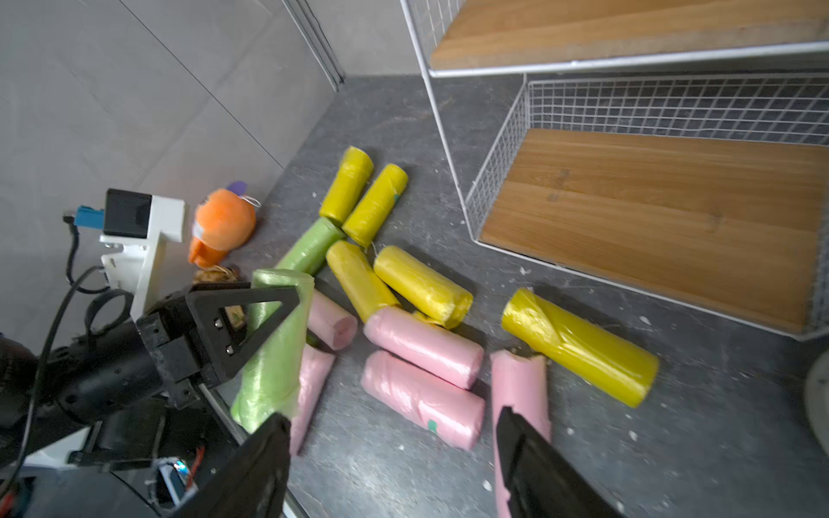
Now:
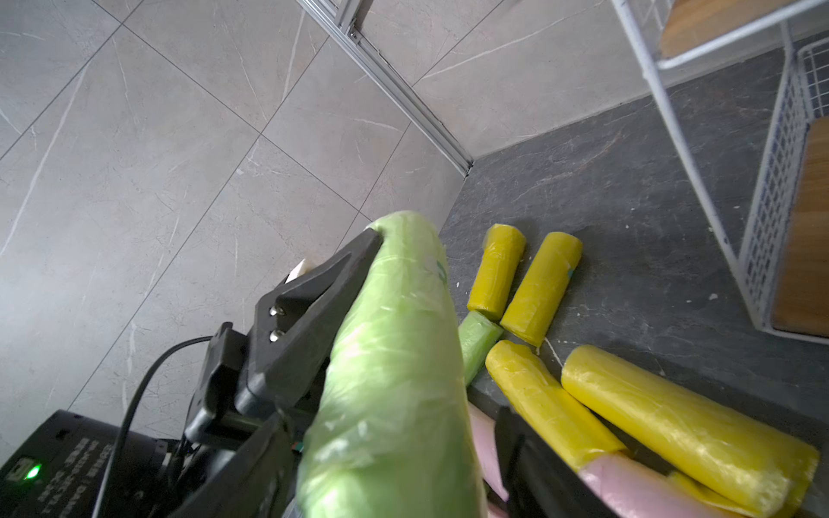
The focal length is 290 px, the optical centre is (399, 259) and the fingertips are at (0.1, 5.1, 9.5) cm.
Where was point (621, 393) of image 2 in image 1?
[402, 272]
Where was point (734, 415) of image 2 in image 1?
[446, 281]
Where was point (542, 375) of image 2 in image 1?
[363, 264]
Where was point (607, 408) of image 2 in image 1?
[393, 281]
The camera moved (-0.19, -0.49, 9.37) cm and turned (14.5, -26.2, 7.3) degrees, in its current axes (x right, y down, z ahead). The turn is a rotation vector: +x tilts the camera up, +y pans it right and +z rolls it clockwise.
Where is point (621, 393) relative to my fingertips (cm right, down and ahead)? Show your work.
Match in image 1: (402, 272)
Lens distortion: small
Without the rotation = (402, 272) rotated by (-14.5, 26.2, -7.3) degrees = (557, 346)
Shift in x = 557 − 621 = -64 px
Pixels from centre = 557 − 399 = 158 px
Depth = (focal length × move right − pixels from centre × move ahead) ÷ shift = (290 × (-0.19) − 158 × 9.37) ÷ (-64) = (-55.1 − 1480.46) ÷ (-64) = -1535.56 ÷ (-64) = 24.0 cm
Right of the camera ≈ 18.4 cm
Down from the camera ≈ 10.4 cm
From the fingertips = (right, down, depth) − fingertips = (18.4, 10.4, 24.0) − (0.1, 5.1, 9.5) = (18.3, 5.3, 14.5) cm
Between the fingers? no
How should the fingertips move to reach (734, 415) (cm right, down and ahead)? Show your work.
Match in image 1: (446, 281)
Lens distortion: small
Without the rotation = (446, 281) rotated by (-14.5, 26.2, -7.3) degrees = (623, 355)
Shift in x = 623 − 734 = -111 px
Pixels from centre = 623 − 399 = 224 px
Depth = (focal length × move right − pixels from centre × move ahead) ÷ shift = (290 × (-0.19) − 224 × 9.37) ÷ (-111) = (-55.1 − 2098.88) ÷ (-111) = -2153.98 ÷ (-111) = 19.4 cm
Right of the camera ≈ 22.5 cm
Down from the camera ≈ 9.7 cm
From the fingertips = (right, down, depth) − fingertips = (22.5, 9.7, 19.4) − (0.1, 5.1, 9.5) = (22.4, 4.6, 9.9) cm
Between the fingers? no
